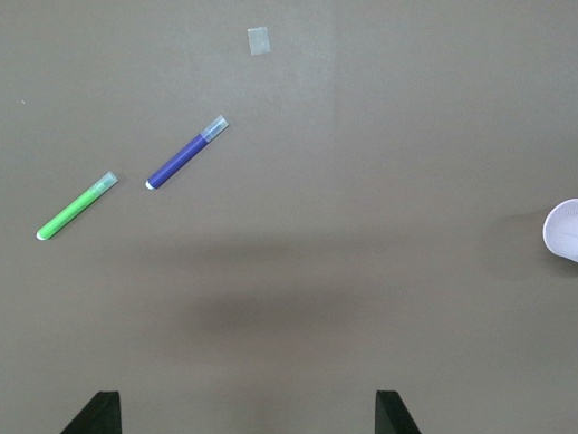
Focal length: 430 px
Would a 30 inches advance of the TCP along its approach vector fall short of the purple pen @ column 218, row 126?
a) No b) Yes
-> a
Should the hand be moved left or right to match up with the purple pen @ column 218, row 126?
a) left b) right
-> a
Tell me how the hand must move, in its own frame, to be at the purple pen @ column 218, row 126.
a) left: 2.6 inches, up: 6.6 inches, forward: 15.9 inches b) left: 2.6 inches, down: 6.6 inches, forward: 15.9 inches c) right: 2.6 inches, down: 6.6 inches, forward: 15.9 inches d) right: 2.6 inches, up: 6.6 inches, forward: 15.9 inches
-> a
